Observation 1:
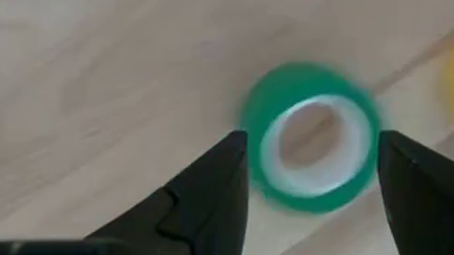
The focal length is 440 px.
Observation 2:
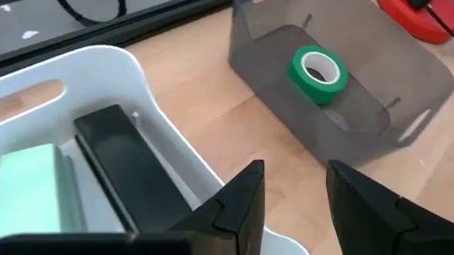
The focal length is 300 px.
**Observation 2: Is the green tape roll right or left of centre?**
right

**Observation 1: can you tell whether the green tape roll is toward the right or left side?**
right

